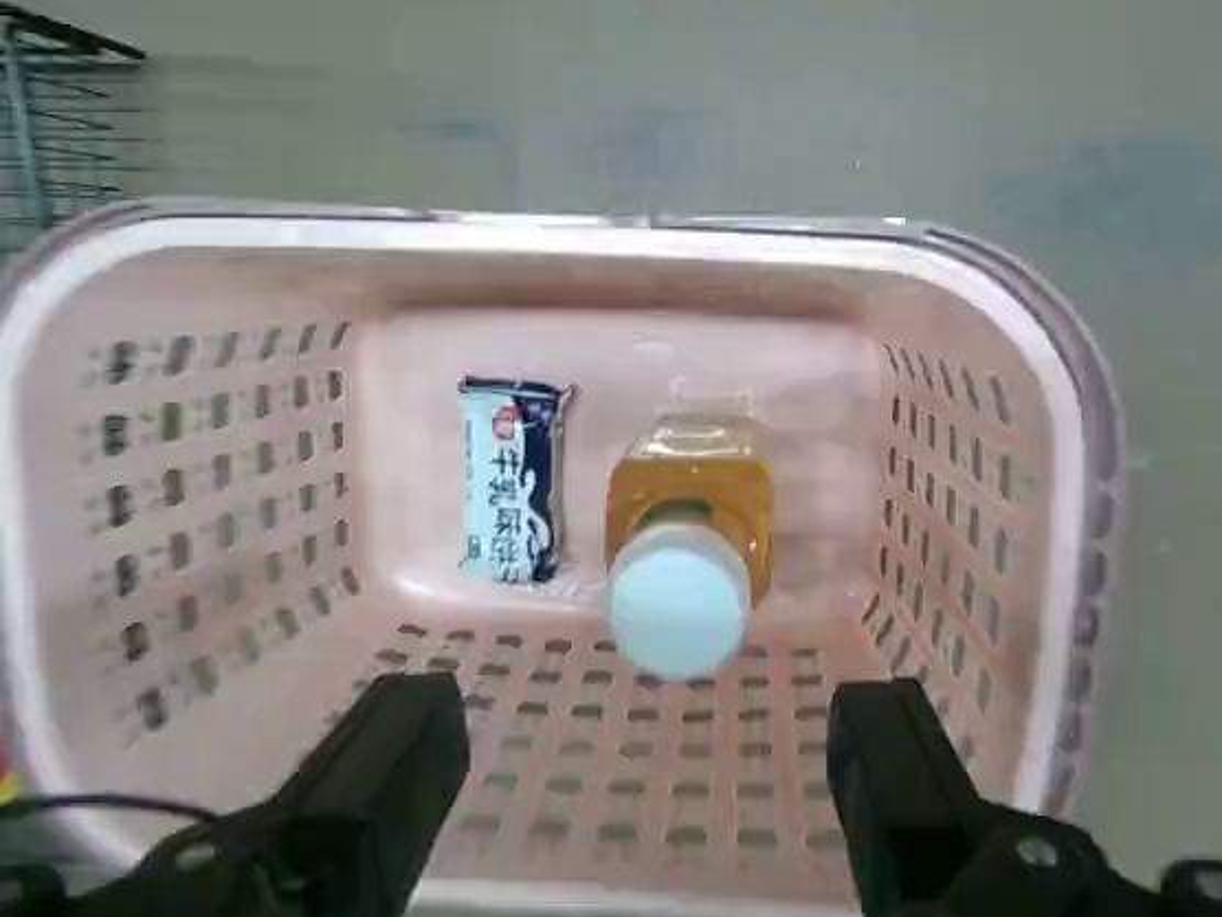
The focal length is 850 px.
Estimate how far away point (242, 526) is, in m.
0.312
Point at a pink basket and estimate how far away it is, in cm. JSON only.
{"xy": [130, 533], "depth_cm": 26.0}
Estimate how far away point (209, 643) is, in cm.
29.5
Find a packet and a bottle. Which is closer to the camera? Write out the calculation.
Packet: pixel (517, 480), depth: about 36.8 cm
Bottle: pixel (684, 533), depth: about 24.0 cm
Depths: 24.0 < 36.8
Answer: bottle
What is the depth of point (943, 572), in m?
0.298
